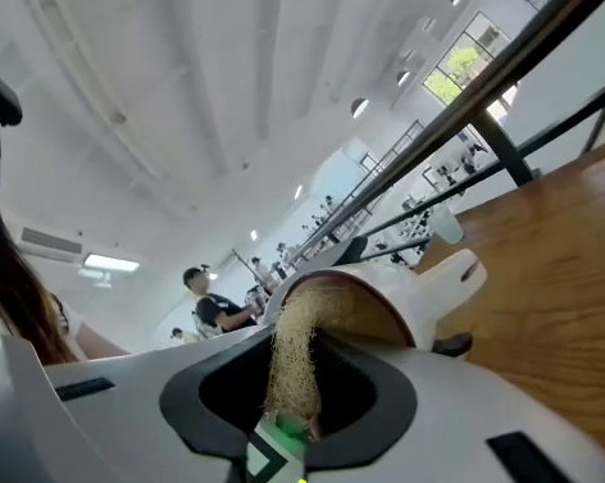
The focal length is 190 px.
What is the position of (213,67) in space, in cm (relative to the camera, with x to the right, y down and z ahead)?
(-121.7, -238.4, 193.1)

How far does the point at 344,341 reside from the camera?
85mm

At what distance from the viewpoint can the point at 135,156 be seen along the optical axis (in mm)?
2035

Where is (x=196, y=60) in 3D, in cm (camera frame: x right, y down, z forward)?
(-134.6, -229.7, 169.5)

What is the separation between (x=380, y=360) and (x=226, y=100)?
355.4cm

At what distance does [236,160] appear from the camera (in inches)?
146.03

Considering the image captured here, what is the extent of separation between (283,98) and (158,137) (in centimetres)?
246.9

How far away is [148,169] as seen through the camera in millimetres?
2327

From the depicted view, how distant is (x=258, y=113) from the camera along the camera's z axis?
10.400 ft

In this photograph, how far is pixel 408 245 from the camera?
1085 millimetres

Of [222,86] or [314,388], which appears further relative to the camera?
[222,86]

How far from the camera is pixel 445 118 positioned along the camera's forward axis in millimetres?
431

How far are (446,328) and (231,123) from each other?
3.747 metres

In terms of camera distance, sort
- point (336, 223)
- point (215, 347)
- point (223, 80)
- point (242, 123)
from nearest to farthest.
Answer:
point (215, 347) → point (336, 223) → point (223, 80) → point (242, 123)

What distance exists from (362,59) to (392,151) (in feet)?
8.323

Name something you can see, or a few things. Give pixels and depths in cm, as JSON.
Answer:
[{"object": "cup", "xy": [392, 292], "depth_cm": 9.6}, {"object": "scrubber", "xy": [294, 368], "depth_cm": 8.6}]

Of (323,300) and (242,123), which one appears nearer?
(323,300)

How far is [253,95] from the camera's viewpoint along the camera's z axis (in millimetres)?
2776
